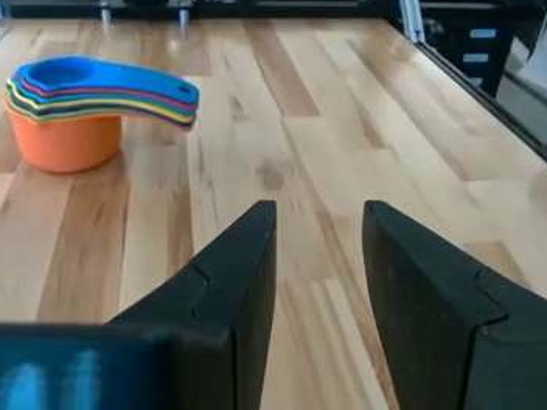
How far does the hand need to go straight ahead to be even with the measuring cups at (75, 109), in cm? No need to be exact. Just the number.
25

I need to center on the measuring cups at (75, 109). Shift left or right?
left

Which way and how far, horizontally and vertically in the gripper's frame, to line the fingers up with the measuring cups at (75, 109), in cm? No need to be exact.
16 to the left and 5 down

